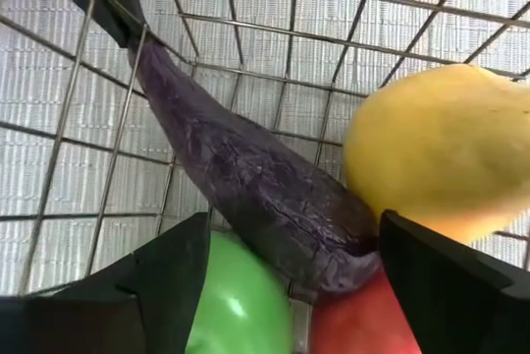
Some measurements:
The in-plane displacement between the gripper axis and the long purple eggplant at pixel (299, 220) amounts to 1 millimetre left and 5 millimetres up.
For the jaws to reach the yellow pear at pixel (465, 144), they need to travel 45 millimetres right, 32 millimetres up and 8 millimetres back.
